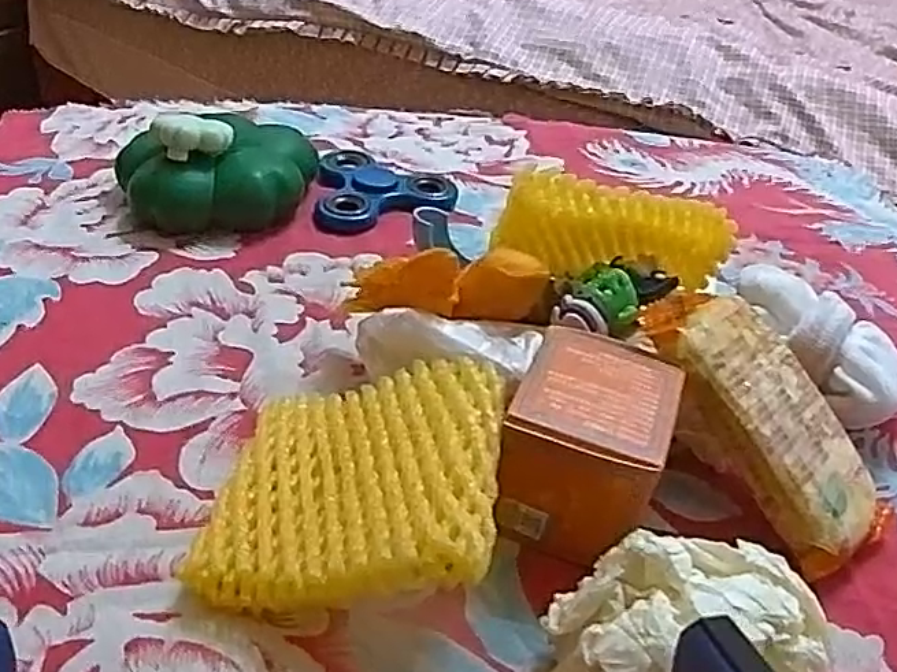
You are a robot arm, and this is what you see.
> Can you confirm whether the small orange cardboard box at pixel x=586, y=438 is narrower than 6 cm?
yes
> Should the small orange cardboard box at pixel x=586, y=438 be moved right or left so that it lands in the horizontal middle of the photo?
left
